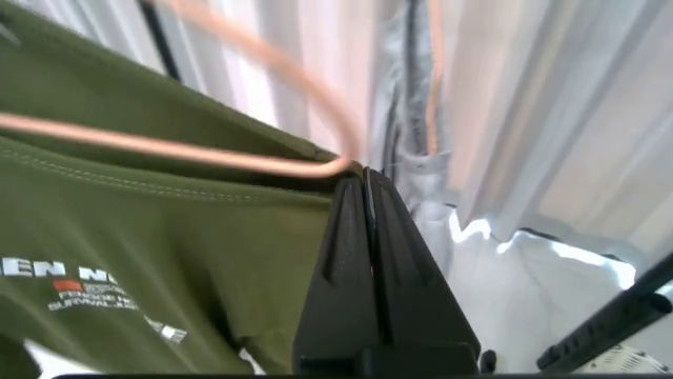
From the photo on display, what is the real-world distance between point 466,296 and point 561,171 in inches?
20.74

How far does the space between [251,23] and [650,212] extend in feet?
4.705

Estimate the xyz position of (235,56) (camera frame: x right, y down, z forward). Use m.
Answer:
(-0.414, -0.546, 1.384)

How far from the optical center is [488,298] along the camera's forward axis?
1192 mm

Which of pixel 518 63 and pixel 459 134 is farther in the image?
pixel 459 134

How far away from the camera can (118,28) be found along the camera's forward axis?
147.1 centimetres

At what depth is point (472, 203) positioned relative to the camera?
1.291m

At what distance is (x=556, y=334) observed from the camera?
3.578 ft

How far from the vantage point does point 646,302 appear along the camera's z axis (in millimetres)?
388

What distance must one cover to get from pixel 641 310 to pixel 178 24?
60.65 inches

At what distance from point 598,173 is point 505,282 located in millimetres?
476

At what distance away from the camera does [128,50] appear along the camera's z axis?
1524mm

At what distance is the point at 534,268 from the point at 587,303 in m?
0.190

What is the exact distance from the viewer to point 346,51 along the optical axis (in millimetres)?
1129

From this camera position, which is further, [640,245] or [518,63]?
[640,245]

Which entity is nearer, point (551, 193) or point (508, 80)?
point (508, 80)

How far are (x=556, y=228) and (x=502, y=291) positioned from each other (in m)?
0.340

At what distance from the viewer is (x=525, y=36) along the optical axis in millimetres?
830

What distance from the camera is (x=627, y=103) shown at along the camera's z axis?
2.785ft

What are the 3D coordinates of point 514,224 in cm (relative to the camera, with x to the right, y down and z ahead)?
(66.4, 13.1, 125.1)

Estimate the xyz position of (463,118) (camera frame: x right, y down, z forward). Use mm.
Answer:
(412, -230, 1094)
